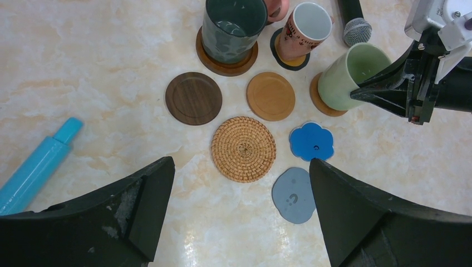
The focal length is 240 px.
**Question:** I'd like the distance from the camera to the dark green cup at (235, 19). Answer in a sentence.
**Answer:** Seen from the camera, the dark green cup at (235, 19) lies at a depth of 39.9 cm.

**Question:** The black-and-orange coaster at (294, 65): nearer than 50 cm to the end effector's fingertips? Return a boolean.
**Answer:** true

**Question:** From the camera, how far is the blue tube at (21, 187)? Answer in a sentence.
**Answer:** The estimated depth of the blue tube at (21, 187) from the camera is 28.3 cm.

**Question:** I need the approach-axis distance from the fingertips to the brown coaster at (243, 143). Answer in a sentence.
**Answer:** The approach-axis offset between the TCP and the brown coaster at (243, 143) is 15.9 cm.

**Question:** how much left or right till im lined up with the brown coaster at (243, 143)
Answer in a sentence.
**Answer:** Laterally, the brown coaster at (243, 143) lies away from the gripper tips by 0.5 cm right.

